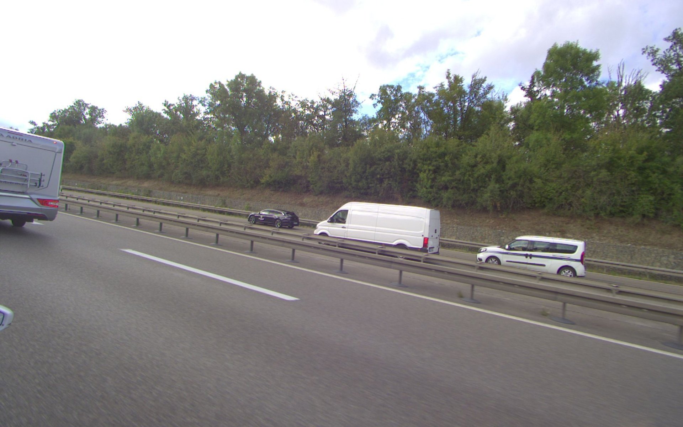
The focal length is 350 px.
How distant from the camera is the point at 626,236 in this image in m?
22.0

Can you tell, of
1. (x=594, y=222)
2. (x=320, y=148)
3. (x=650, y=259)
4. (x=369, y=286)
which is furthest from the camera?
(x=320, y=148)

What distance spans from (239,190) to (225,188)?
2.60 meters

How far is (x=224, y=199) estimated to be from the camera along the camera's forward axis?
132 ft

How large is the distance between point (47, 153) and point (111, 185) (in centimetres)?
5291

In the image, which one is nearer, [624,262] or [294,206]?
[624,262]

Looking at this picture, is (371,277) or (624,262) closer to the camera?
(371,277)

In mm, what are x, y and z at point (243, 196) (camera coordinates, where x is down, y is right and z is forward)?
(-2845, -11228, 39794)

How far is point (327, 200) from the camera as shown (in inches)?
1370

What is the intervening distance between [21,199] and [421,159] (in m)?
27.4

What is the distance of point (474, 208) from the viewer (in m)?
28.1

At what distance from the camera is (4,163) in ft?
28.1

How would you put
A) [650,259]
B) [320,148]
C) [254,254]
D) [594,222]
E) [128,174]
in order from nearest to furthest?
[254,254] → [650,259] → [594,222] → [320,148] → [128,174]

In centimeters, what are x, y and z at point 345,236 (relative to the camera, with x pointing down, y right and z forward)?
(65, 13, 1814)

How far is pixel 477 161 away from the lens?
29.2 m

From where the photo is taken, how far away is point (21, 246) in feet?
26.2

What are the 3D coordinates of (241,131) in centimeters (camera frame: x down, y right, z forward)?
(-1353, -1567, 5402)

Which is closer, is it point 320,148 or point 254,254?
point 254,254

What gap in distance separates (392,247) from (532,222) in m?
15.4

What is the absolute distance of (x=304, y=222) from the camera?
2833cm

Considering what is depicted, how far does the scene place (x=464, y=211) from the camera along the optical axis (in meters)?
28.0

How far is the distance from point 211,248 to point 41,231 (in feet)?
16.5

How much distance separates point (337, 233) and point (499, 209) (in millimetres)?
15450
